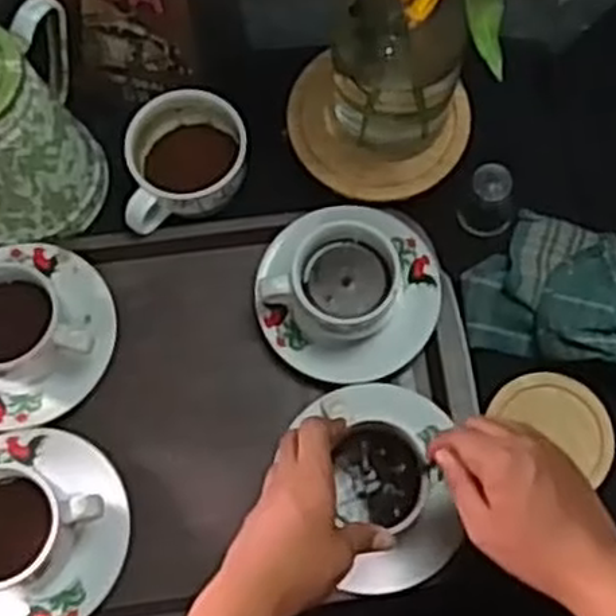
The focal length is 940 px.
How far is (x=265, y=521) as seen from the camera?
1.943 ft

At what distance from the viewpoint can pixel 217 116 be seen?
780mm

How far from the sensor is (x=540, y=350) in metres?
0.740

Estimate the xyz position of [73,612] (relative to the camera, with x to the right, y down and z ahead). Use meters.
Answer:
(-0.164, 0.211, 0.701)

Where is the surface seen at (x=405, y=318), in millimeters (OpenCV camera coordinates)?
(79, 6, 754)

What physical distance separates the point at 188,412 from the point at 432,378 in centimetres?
19.1

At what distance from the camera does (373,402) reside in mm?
706

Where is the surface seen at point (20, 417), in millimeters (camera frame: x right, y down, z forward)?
(-217, 80, 741)

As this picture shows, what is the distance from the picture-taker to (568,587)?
21.60 inches

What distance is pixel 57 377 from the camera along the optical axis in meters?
0.747

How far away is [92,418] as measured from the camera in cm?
74.0

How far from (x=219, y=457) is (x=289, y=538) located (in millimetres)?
168

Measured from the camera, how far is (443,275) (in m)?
0.758

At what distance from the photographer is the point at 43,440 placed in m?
0.735
